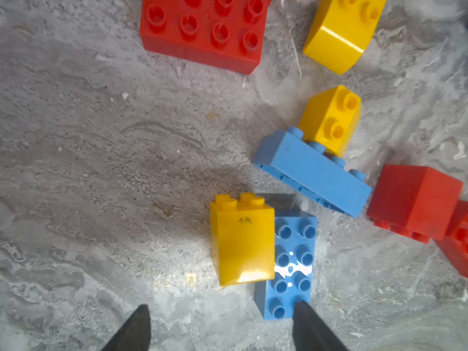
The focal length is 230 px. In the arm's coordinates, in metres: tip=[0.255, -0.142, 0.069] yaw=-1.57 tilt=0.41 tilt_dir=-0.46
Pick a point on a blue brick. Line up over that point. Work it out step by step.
Blue brick: at (278, 293)
Spot straight below the gripper: (202, 259)
Offset right in the picture ~ 0.044 m
Offset up in the picture ~ -0.015 m
Picture right, in the arm's axes = (cos(yaw), sin(yaw)) = (cos(-1.57), sin(-1.57)) = (0.001, -1.000)
Picture up, in the arm's axes = (-sin(yaw), cos(yaw)) = (1.000, 0.001)
Move = offset right * picture right + offset up * picture up = 0.044 * (0.001, -1.000) + (-0.015) * (1.000, 0.001) = (-0.015, -0.044) m
Target = tip + move = (0.255, -0.142) + (-0.015, -0.044) = (0.240, -0.186) m
Distance to move = sqrt((-0.015)**2 + (-0.044)**2) = 0.046 m
Already lined up (within 0.02 m)? 0.046 >= 0.02, so no
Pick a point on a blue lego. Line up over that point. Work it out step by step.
Blue lego: at (292, 160)
Spot straight below the gripper: (202, 259)
Offset right in the picture ~ 0.045 m
Offset up in the picture ~ 0.061 m
Picture right, in the arm's axes = (cos(yaw), sin(yaw)) = (cos(-1.57), sin(-1.57)) = (0.001, -1.000)
Picture up, in the arm's axes = (-sin(yaw), cos(yaw)) = (1.000, 0.001)
Move = offset right * picture right + offset up * picture up = 0.045 * (0.001, -1.000) + 0.061 * (1.000, 0.001) = (0.061, -0.045) m
Target = tip + move = (0.255, -0.142) + (0.061, -0.045) = (0.316, -0.187) m
Distance to move = sqrt(0.061**2 + (-0.045)**2) = 0.076 m
Already lined up (within 0.02 m)? 0.076 >= 0.02, so no
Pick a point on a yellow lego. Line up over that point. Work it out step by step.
Yellow lego: at (343, 27)
Spot straight below the gripper: (202, 259)
Offset right in the picture ~ 0.081 m
Offset up in the picture ~ 0.134 m
Picture right, in the arm's axes = (cos(yaw), sin(yaw)) = (cos(-1.57), sin(-1.57)) = (0.001, -1.000)
Picture up, in the arm's axes = (-sin(yaw), cos(yaw)) = (1.000, 0.001)
Move = offset right * picture right + offset up * picture up = 0.081 * (0.001, -1.000) + 0.134 * (1.000, 0.001) = (0.134, -0.081) m
Target = tip + move = (0.255, -0.142) + (0.134, -0.081) = (0.389, -0.223) m
Distance to move = sqrt(0.134**2 + (-0.081)**2) = 0.157 m
Already lined up (within 0.02 m)? 0.157 >= 0.02, so no
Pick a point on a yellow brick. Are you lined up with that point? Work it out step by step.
Yellow brick: at (330, 119)
Spot straight below the gripper: (202, 259)
Offset right in the picture ~ 0.069 m
Offset up in the picture ~ 0.083 m
Picture right, in the arm's axes = (cos(yaw), sin(yaw)) = (cos(-1.57), sin(-1.57)) = (0.001, -1.000)
Picture up, in the arm's axes = (-sin(yaw), cos(yaw)) = (1.000, 0.001)
Move = offset right * picture right + offset up * picture up = 0.069 * (0.001, -1.000) + 0.083 * (1.000, 0.001) = (0.083, -0.069) m
Target = tip + move = (0.255, -0.142) + (0.083, -0.069) = (0.338, -0.211) m
Distance to move = sqrt(0.083**2 + (-0.069)**2) = 0.108 m
Lined up (within 0.02 m)? 0.108 >= 0.02, so no
